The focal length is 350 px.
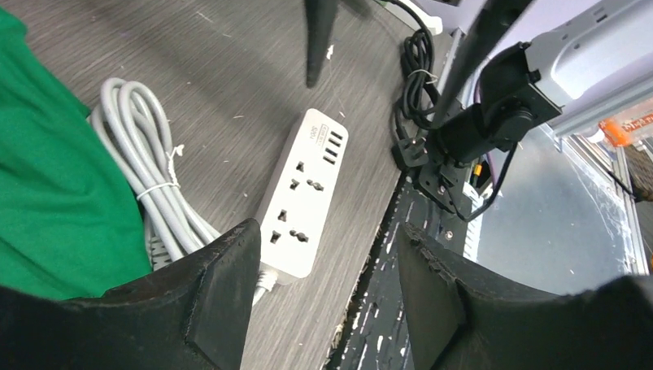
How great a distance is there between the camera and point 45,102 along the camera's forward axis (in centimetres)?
20.4

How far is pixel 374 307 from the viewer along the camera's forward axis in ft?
1.06

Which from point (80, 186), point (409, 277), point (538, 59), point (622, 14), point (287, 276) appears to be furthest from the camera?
point (538, 59)

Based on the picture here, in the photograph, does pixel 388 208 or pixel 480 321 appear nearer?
pixel 480 321

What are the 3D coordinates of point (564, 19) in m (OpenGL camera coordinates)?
(0.405, 0.282, -0.583)

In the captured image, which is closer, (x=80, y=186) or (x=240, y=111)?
(x=80, y=186)

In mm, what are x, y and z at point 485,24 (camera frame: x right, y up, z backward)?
(88, 89, -192)

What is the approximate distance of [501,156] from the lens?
53.9 centimetres

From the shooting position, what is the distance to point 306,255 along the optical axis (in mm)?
270

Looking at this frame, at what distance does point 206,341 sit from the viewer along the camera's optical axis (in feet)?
0.28

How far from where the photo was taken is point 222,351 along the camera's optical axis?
0.321 ft

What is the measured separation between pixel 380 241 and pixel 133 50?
0.28 m

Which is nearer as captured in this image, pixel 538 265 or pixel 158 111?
pixel 158 111

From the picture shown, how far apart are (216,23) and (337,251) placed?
254 mm

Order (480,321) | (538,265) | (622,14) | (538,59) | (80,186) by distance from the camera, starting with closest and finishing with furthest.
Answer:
(480,321), (80,186), (622,14), (538,59), (538,265)

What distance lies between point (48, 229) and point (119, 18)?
19.8 cm

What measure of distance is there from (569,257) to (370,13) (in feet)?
1.59

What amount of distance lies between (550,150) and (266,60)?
1.876 feet

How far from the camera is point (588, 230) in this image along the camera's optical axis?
0.61 metres

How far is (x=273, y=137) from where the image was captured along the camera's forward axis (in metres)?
0.34

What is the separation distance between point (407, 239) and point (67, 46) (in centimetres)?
29.4

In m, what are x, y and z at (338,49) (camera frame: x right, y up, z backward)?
(0.015, 0.170, -0.439)

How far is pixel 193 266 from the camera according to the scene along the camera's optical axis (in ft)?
0.30
